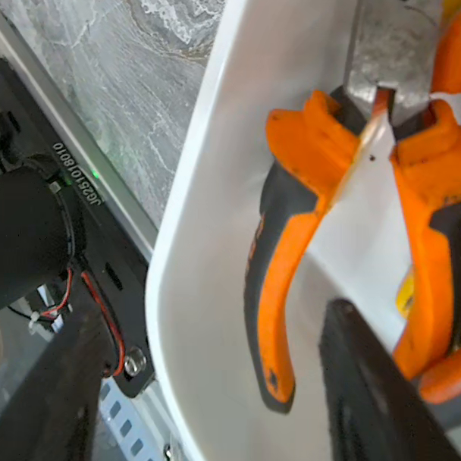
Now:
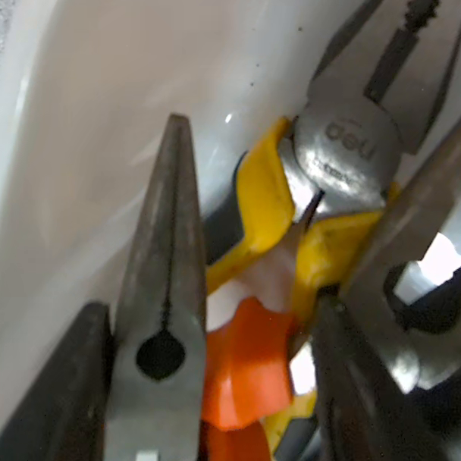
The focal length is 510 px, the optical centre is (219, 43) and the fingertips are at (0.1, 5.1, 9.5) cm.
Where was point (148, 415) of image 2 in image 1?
[392, 38]
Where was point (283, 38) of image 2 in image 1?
out of view
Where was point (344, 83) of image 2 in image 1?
out of view
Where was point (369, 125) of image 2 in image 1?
out of view
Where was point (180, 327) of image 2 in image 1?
out of view
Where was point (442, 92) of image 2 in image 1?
out of view
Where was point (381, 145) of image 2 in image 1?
out of view
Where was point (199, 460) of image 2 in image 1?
[428, 110]
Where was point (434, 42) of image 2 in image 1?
out of view
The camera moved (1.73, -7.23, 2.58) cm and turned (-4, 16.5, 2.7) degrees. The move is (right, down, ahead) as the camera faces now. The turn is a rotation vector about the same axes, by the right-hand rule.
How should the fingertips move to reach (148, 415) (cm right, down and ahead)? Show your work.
Same point in image 1: (392, 38)
Lens distortion: small
Corrected for the turn = (392, 38) rotated by (4, -16.5, -2.7) degrees = (238, -1)
Disparity in y = -1 − 415 = -416 px
Pixels from centre = -1 − 43 = -44 px
Depth = (focal length × move down − pixels from centre × move ahead) ÷ disparity = (510 × (-7.23) − (-44) × 2.58) ÷ (-416) = (-3687.3 − (-113.52)) ÷ (-416) = -3573.78 ÷ (-416) = 8.6 cm
Right of the camera ≈ -1.2 cm
Down from the camera ≈ 5.9 cm
Offset = (right, down, depth) − fingertips = (-1.2, 5.9, 8.6) − (0.1, 5.1, 9.5) = (-1.3, 0.8, -0.9) cm
Would the fingertips close on that exact spot? yes
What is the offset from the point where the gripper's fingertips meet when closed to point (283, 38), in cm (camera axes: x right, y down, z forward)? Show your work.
Same point in image 1: out of view, so can't triangulate
Depth by eye ≈ 11.6 cm
Right of the camera = (x − centre x) × depth ÷ focal length = (283 − 219) × 11.6 ÷ 510 = 1.5 cm
Down from the camera = (y − centre y) × depth ÷ focal length = (38 − 43) × 11.6 ÷ 510 = -0.1 cm
Offset = (right, down, depth) − fingertips = (1.5, -0.1, 11.6) − (0.1, 5.1, 9.5) = (1.4, -5.2, 2.1) cm
Would the fingertips close on that exact spot? no
